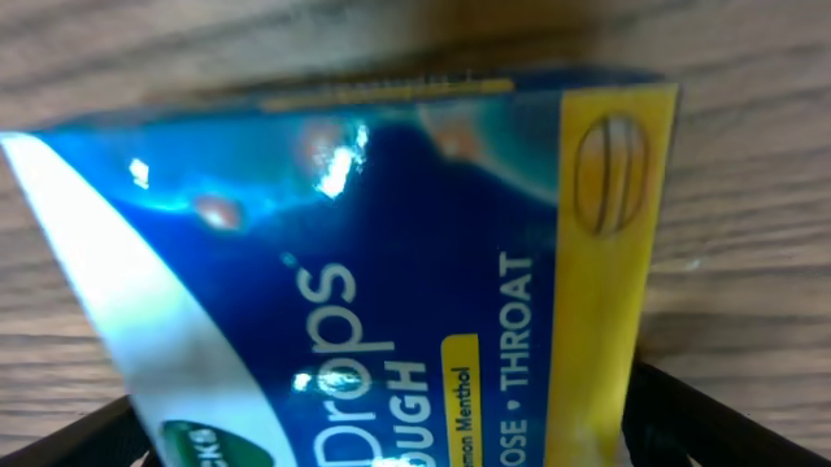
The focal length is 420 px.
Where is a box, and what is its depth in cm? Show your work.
Pixel: (391, 247)
Edges: (64, 269), (647, 269)
Apparent size = 647 - 64 = 583 px
Real size ≈ 8.0 cm
Distance = focal length · real size / apparent size = 420 · 8.0 / 583 = 5.8 cm
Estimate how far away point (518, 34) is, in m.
0.068
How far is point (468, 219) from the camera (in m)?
0.052
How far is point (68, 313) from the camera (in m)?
0.098
